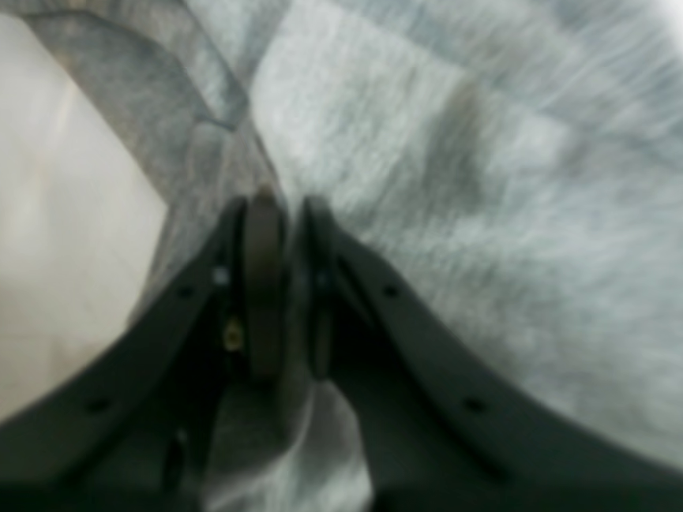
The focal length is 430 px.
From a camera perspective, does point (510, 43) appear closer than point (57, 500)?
No

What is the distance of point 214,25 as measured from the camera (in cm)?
12.3

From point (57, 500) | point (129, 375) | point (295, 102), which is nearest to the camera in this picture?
point (57, 500)

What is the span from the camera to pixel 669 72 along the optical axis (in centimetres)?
12.5

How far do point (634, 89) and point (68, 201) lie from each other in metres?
0.173

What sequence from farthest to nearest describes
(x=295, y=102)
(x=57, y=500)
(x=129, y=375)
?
(x=295, y=102), (x=129, y=375), (x=57, y=500)

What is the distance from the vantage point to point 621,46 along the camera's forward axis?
0.413 feet

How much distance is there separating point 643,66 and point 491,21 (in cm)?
4.2

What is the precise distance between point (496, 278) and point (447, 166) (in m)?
0.032

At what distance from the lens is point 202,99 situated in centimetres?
12.3

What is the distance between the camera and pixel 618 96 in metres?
0.126

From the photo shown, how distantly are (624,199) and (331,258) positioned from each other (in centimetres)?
8.5

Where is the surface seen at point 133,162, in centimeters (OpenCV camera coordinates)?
(-6.7, -3.0, 13.1)

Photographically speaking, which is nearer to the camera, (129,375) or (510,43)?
(129,375)

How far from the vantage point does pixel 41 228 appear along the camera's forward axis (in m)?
0.135

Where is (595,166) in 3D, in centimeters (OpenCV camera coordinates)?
(6.8, -2.4, 12.6)

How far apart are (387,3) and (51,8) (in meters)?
0.109

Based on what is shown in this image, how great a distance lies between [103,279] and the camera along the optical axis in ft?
0.439

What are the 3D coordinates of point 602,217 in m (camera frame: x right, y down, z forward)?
(0.069, -0.010, 0.125)

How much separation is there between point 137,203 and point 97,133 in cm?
2.8

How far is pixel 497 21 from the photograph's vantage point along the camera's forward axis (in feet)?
0.412

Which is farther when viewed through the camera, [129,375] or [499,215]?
[499,215]

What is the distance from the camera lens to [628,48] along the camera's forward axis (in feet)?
0.412
